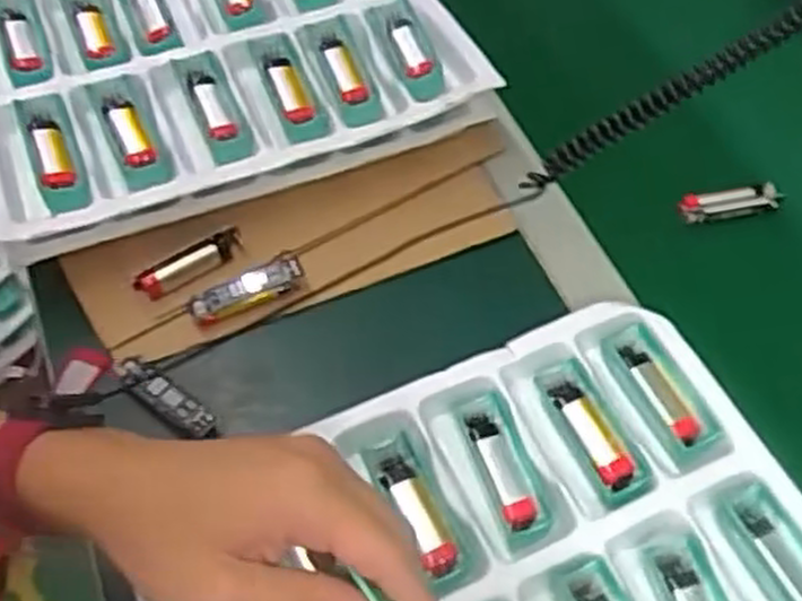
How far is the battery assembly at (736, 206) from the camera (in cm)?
59.8
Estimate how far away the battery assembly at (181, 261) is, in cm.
53.8
